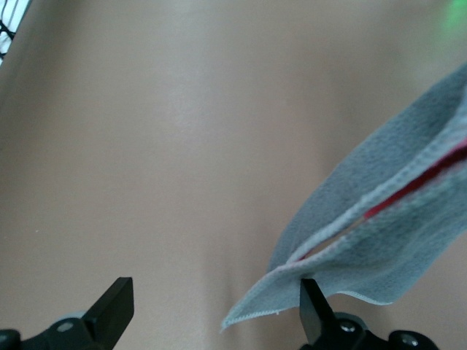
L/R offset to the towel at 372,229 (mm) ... 75 right
